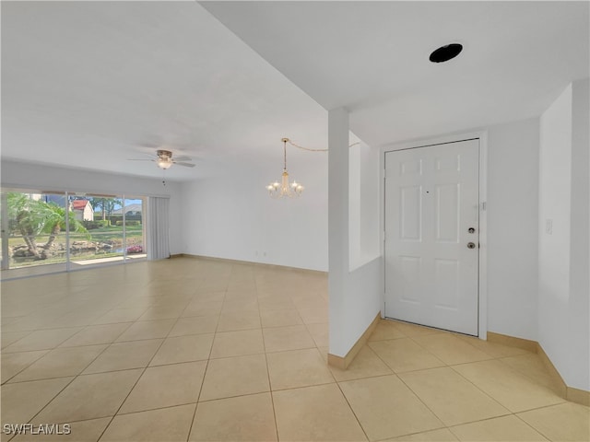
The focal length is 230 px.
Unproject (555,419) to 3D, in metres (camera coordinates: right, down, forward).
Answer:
(1.71, 1.31, 1.49)

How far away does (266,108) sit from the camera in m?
2.61

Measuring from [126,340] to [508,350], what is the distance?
3.99 meters

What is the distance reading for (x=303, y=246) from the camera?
544cm

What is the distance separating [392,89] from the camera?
172 cm

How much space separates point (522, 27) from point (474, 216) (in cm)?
180

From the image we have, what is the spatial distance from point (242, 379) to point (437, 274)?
2.34 meters

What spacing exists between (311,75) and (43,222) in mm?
8338

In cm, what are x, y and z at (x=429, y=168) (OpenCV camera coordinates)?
(159, -63, 268)

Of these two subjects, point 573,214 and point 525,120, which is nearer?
point 573,214

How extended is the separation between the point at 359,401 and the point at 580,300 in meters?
1.75

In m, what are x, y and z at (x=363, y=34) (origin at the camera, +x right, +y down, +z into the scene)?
(0.36, -0.99, 1.20)

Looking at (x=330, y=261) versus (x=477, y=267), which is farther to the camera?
(x=477, y=267)

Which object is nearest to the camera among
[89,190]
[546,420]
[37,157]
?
[546,420]

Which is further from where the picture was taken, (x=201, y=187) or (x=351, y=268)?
(x=201, y=187)

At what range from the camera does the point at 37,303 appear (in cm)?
361

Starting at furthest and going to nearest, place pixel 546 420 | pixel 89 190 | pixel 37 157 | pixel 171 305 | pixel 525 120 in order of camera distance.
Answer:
pixel 89 190 > pixel 37 157 > pixel 171 305 > pixel 525 120 > pixel 546 420

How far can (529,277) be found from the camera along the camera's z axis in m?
2.23

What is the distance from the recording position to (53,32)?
155 cm

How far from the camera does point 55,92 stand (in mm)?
2293

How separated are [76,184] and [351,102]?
728 cm

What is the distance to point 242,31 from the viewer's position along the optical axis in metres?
1.17

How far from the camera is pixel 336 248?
200 centimetres
